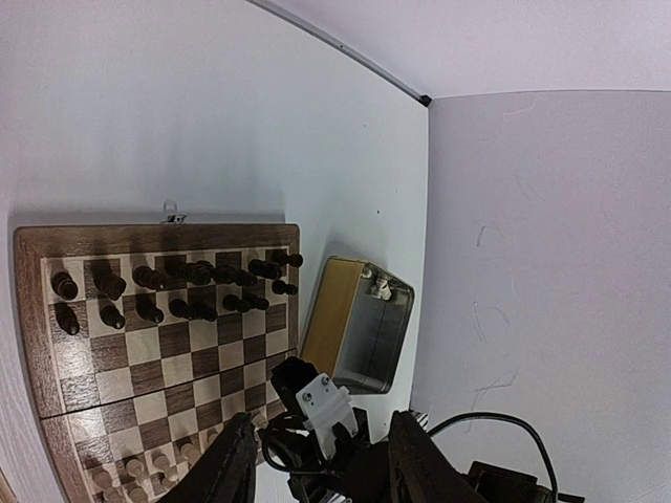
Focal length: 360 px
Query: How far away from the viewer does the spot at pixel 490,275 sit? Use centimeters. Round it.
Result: It's roughly 69 cm from the lens.
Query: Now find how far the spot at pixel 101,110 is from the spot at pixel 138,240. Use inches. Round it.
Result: Approximately 5 in.
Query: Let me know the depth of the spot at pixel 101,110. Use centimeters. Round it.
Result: That's 24 cm.
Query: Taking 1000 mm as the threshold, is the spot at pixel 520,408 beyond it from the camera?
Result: No
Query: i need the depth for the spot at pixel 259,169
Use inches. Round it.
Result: Roughly 15 in from the viewpoint.
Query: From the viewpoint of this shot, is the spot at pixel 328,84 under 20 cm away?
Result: No
